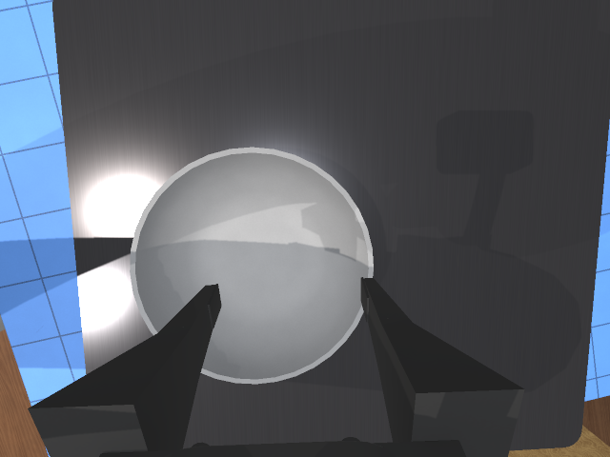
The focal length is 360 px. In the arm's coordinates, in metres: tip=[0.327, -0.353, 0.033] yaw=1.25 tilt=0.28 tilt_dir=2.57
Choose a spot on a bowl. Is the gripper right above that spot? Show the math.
Bowl: pixel (258, 259)
Going straight down, the gripper lands at: (287, 255)
Error right in the picture ≈ -0.018 m
Error up in the picture ≈ -0.002 m
Picture right, in the arm's axes = (cos(yaw), sin(yaw)) = (cos(1.25), sin(1.25)) = (0.315, 0.949)
Picture up, in the arm's axes = (-sin(yaw), cos(yaw)) = (-0.949, 0.315)
Move = error right * picture right + error up * picture up = -0.018 * (0.315, 0.949) + (-0.002) * (-0.949, 0.315) = (-0.004, -0.018) m
Goal = tip + move = (0.327, -0.353) + (-0.004, -0.018) = (0.323, -0.371) m
Length of the move = sqrt((-0.004)^2 + (-0.018)^2) = 0.018 m
Lined up (within 0.02 m)? 0.018 < 0.02, so yes
